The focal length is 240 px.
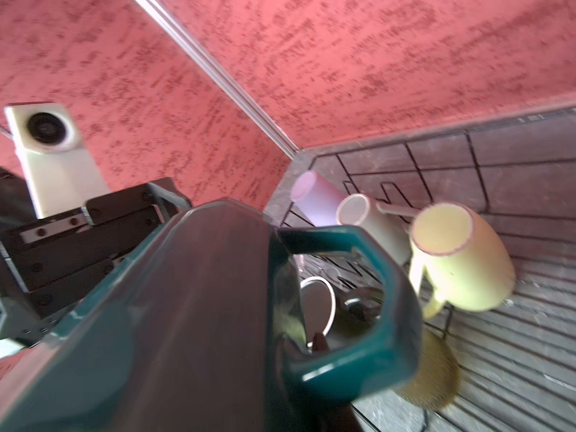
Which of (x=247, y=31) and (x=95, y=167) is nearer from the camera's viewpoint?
(x=95, y=167)

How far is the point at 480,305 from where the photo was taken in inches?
9.81

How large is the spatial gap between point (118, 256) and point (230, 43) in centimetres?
59.8

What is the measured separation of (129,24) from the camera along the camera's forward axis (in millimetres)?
628

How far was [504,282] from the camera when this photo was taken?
23.5 cm

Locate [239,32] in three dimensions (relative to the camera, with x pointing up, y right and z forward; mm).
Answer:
(406, -114, 574)

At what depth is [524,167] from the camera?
31.9 cm

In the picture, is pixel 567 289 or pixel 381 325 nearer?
pixel 381 325

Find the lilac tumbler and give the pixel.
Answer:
(315, 202)

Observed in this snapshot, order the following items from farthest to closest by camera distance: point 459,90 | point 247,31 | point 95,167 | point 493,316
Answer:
1. point 247,31
2. point 459,90
3. point 493,316
4. point 95,167

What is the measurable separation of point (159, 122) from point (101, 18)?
24.2 centimetres

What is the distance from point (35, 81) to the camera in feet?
1.812

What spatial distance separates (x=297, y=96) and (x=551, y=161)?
53.5cm

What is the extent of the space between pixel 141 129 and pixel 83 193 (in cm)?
54.3

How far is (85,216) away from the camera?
0.210 metres

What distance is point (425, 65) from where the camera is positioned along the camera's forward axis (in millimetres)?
405

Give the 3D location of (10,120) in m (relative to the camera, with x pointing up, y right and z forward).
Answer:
(0.061, -0.190, 0.172)

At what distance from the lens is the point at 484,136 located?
1.260 ft
